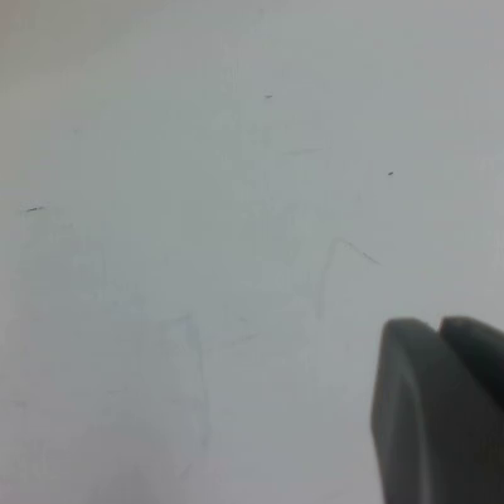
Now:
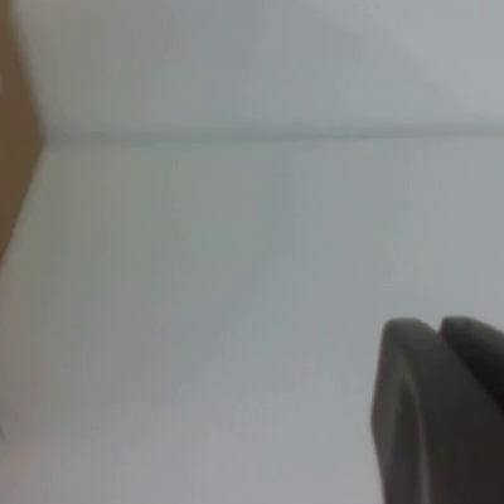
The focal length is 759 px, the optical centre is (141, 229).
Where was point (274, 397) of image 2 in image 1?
[161, 29]
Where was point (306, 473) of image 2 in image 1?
[191, 65]
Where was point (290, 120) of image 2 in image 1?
out of view
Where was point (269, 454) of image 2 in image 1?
[156, 61]
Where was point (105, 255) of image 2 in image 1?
out of view
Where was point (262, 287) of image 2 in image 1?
out of view
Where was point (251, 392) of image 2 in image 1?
[140, 31]
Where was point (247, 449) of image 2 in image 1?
[135, 62]
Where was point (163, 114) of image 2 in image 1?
out of view
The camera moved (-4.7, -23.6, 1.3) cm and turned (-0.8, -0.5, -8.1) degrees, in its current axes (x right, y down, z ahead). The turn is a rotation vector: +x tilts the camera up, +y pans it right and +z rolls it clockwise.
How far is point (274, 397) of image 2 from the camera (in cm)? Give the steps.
Match in image 1: (161, 29)
Lens distortion: small
Without the rotation = (161, 29) rotated by (0.8, 0.5, 8.1) degrees = (197, 23)
Disparity in y = 23 - 397 = -374 px
Pixels from centre = 23 - 229 = -206 px
Depth = (focal length × move down - pixels from centre × move ahead) / disparity = (759 × (-23.6) - (-206) × 1.3) / (-374) = (-17912.4 - (-267.8)) / (-374) = -17644.6 / (-374) = 47.2 cm
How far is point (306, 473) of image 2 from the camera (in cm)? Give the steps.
Match in image 1: (191, 65)
Lens distortion: small
Without the rotation = (191, 65) rotated by (0.8, 0.5, 8.1) degrees = (221, 63)
Disparity in y = 63 - 473 = -410 px
Pixels from centre = 63 - 229 = -166 px
Depth = (focal length × move down - pixels from centre × move ahead) / disparity = (759 × (-23.6) - (-166) × 1.3) / (-410) = (-17912.4 - (-215.8)) / (-410) = -17696.6 / (-410) = 43.2 cm
